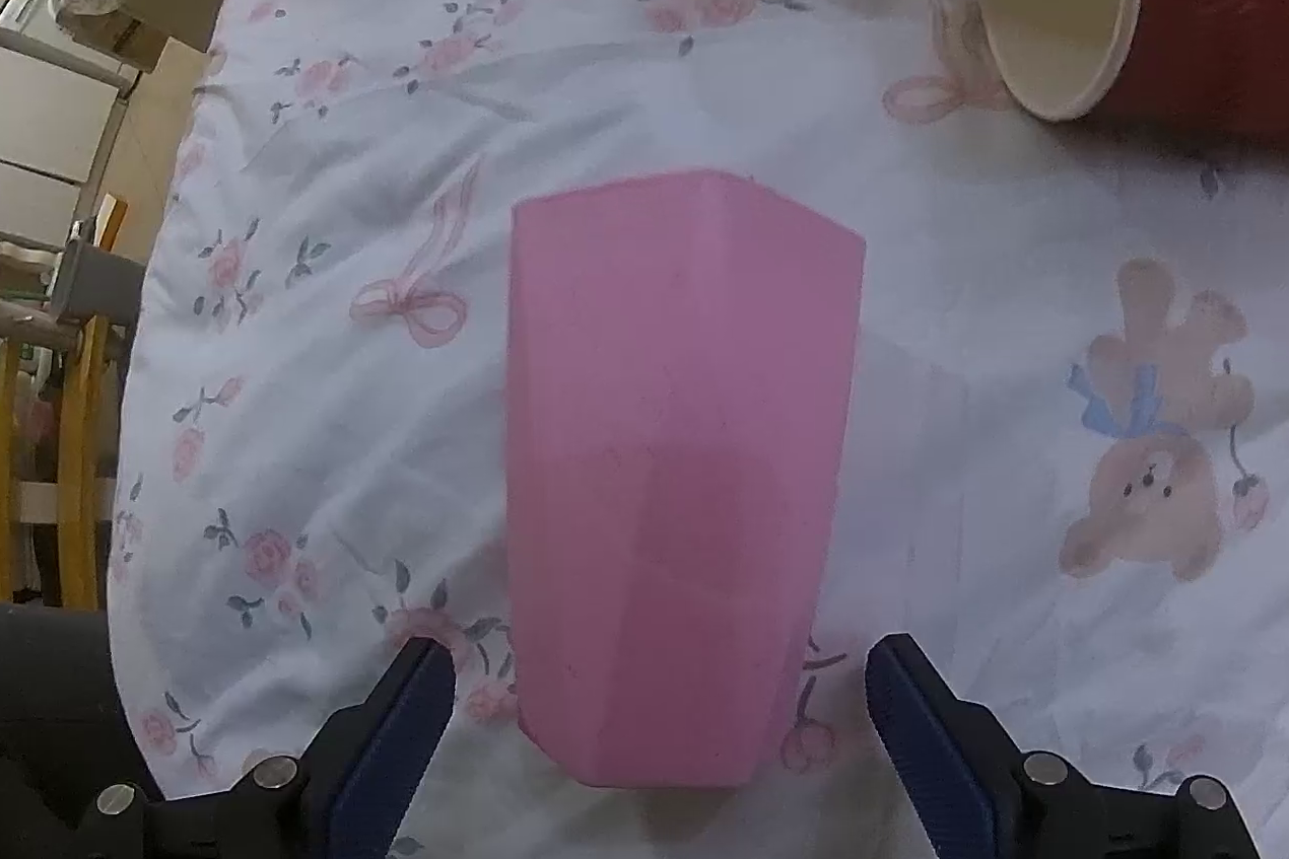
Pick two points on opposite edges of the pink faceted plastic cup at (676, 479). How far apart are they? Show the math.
Actual size ≈ 5.4 cm
Opposite edges: (506, 475), (838, 484)
Apparent size = √((838 - 506)² + (484 - 475)²) = 332 px
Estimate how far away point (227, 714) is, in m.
0.175
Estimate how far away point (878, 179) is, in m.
0.131
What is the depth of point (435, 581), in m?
0.155
